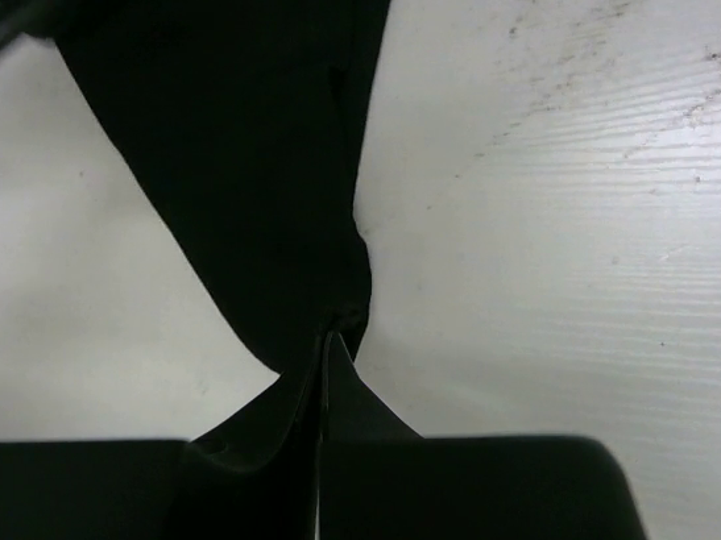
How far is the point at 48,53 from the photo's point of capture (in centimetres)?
32.2

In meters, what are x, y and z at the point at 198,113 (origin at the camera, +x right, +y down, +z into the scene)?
(-0.083, -0.080, 0.263)

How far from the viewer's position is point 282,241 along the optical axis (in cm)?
24.3

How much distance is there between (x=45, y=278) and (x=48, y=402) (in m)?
0.079

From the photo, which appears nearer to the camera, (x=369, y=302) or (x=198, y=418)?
(x=369, y=302)

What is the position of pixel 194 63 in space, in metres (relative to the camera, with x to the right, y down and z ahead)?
(-0.085, -0.106, 0.264)

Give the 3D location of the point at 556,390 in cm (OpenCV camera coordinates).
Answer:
(7.4, 4.6, 19.7)

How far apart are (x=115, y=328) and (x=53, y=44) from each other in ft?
0.604

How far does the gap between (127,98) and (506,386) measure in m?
0.249

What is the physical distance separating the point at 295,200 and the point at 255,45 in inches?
3.13

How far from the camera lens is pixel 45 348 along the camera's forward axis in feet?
1.050

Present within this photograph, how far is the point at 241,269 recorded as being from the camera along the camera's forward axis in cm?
25.3

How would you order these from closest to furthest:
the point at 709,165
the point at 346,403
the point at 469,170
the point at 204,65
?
the point at 346,403 < the point at 709,165 < the point at 469,170 < the point at 204,65

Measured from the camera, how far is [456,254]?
0.213m

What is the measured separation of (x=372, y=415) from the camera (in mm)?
89

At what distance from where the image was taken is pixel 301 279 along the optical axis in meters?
0.239

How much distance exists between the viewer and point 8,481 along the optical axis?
0.104ft

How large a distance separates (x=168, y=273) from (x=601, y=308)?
8.30 inches

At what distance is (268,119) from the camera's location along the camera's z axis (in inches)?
9.66

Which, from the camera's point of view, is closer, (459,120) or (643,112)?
(643,112)

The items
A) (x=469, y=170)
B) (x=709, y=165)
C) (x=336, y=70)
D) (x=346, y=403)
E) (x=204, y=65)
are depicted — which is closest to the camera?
(x=346, y=403)

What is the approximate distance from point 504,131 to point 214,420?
7.69 inches

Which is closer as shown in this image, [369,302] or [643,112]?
[643,112]
